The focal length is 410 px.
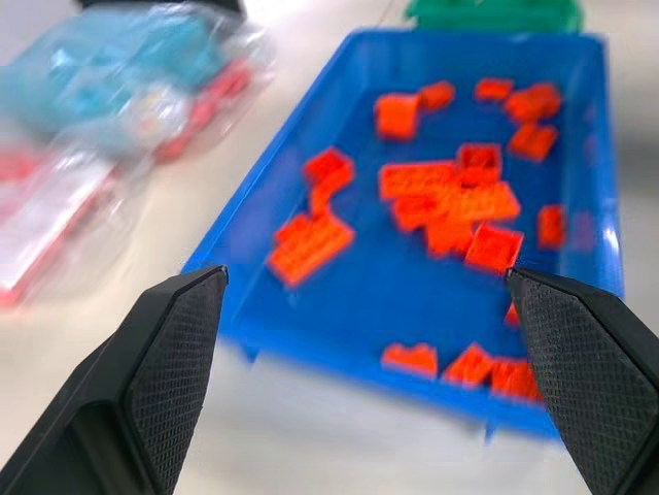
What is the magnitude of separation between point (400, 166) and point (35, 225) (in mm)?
286

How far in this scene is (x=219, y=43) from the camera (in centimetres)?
44.2

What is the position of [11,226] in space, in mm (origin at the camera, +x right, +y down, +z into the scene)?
(-247, -19, 307)

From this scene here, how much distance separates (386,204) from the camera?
31.7 cm

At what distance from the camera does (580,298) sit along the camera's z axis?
2.94 inches

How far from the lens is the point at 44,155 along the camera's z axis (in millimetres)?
361

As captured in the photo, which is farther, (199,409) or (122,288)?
(122,288)

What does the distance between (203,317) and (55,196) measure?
12.39 inches

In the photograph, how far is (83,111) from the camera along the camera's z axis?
352 millimetres

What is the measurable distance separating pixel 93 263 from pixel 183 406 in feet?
0.97

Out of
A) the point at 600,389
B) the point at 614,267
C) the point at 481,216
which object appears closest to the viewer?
the point at 600,389

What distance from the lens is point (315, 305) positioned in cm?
27.1

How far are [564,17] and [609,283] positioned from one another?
327 millimetres

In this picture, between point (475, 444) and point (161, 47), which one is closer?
point (475, 444)

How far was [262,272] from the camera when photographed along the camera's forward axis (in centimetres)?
29.2

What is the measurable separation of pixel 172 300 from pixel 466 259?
22.6cm

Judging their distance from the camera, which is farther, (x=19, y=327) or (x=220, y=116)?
(x=220, y=116)

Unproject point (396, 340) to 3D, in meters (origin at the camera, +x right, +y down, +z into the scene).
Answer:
(0.040, 0.055, 0.247)

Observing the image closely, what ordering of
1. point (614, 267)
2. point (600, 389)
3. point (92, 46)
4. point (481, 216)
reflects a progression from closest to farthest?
1. point (600, 389)
2. point (614, 267)
3. point (481, 216)
4. point (92, 46)

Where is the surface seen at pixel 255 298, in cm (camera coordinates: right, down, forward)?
(-5.2, 3.3, 28.0)

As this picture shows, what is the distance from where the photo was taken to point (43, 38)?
40.9cm

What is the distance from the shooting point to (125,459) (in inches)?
2.30

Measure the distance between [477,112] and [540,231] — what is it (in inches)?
5.80
